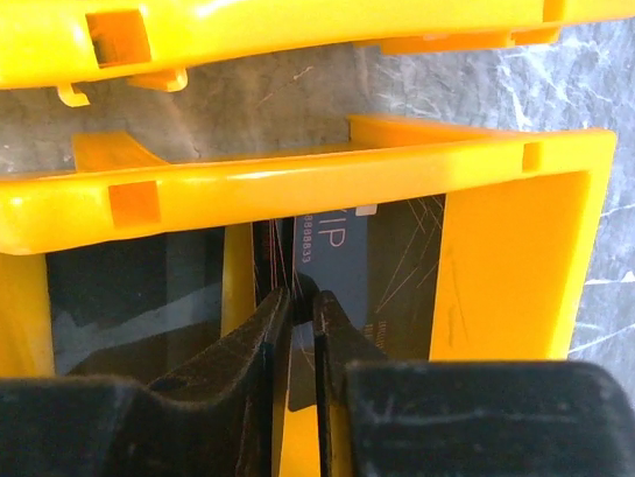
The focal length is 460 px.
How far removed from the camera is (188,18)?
0.065m

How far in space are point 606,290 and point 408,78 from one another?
8.89 inches

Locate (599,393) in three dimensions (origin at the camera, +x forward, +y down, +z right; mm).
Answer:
(36, 12, 23)

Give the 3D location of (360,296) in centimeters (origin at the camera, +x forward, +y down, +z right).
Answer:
(16.7, 2.1, 1.6)

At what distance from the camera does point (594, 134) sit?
0.118 meters

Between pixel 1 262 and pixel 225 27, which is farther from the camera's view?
pixel 1 262

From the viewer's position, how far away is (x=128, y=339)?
6.13 inches

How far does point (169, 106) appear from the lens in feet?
0.461

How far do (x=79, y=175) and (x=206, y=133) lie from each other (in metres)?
0.084

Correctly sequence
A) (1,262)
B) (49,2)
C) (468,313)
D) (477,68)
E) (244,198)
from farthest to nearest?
1. (477,68)
2. (468,313)
3. (1,262)
4. (244,198)
5. (49,2)

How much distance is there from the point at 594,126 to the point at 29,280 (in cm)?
26.8

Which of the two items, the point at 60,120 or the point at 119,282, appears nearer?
the point at 60,120

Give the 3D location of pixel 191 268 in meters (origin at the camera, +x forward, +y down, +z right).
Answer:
(0.157, 0.010, -0.043)

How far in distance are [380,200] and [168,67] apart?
4.6cm

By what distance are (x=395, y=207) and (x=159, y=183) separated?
0.105 metres

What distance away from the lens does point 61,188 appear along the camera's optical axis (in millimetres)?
66

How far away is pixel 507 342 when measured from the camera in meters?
0.159

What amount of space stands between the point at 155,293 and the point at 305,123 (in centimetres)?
7.9

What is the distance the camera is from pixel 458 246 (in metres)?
0.169

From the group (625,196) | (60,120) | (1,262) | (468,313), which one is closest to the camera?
(1,262)

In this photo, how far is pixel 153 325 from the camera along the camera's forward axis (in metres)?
0.158

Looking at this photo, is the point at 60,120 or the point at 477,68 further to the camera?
the point at 477,68

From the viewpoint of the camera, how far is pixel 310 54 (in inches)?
6.18
